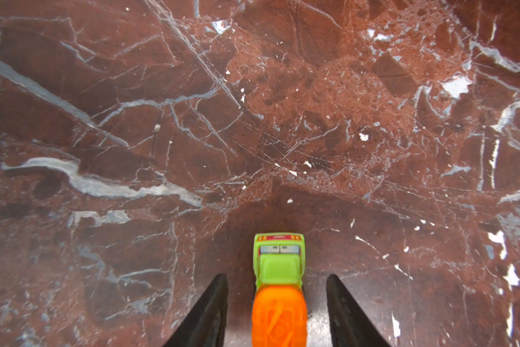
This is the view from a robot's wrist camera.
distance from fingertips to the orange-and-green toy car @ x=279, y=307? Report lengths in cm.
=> 0.8 centimetres
